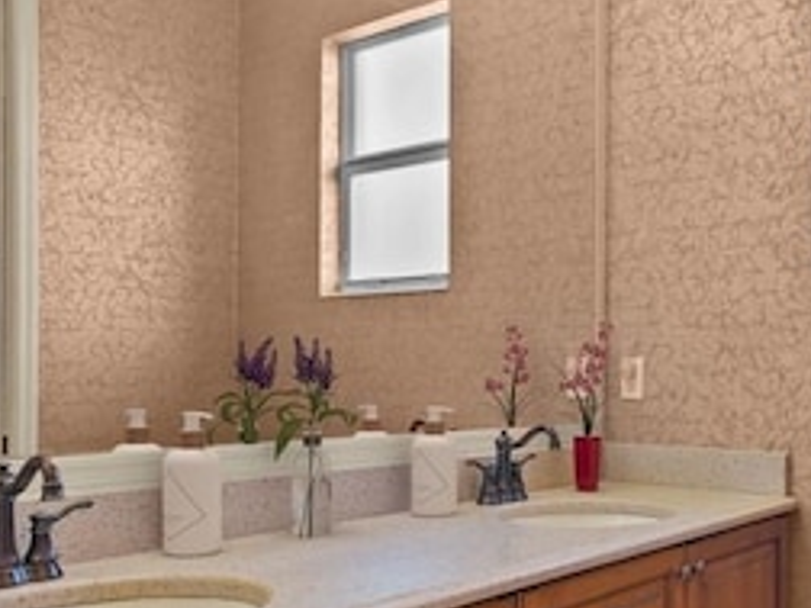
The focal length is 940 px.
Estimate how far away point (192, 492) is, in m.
1.548
